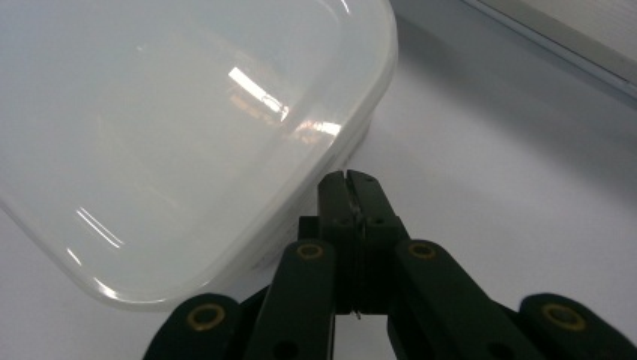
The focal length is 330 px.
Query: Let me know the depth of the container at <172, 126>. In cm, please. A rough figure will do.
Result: Roughly 16 centimeters from the viewpoint.
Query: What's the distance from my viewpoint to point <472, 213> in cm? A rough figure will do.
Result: 14 centimeters or so.
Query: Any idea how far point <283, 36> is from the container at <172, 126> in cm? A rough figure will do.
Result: Around 7 centimeters.
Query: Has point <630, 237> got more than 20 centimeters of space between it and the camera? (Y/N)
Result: N
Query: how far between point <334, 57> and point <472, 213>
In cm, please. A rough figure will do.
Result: Close to 10 centimeters.
